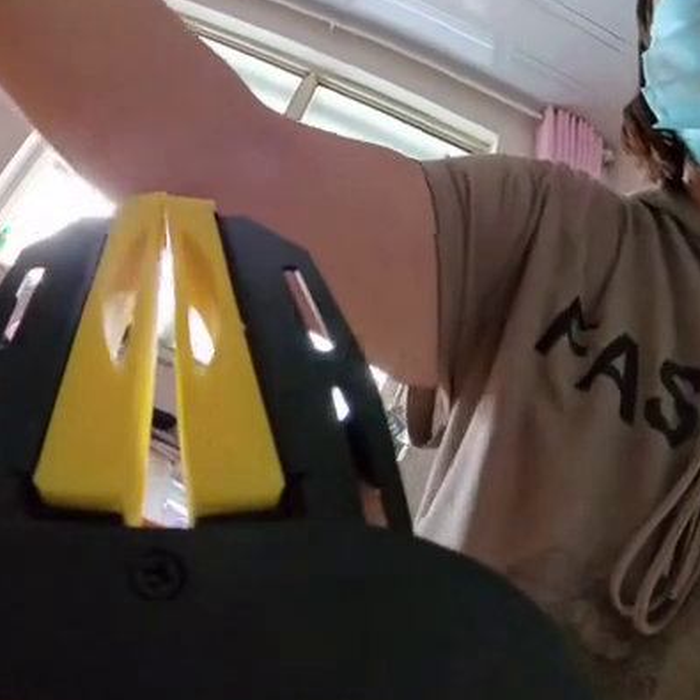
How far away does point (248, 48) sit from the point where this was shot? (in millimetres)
3476 mm
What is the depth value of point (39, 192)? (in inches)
113.3 in
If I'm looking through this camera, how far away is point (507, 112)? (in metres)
3.976 m
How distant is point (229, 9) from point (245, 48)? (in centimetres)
35.4 cm
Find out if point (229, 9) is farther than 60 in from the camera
Yes
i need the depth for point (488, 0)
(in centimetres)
292.5 cm
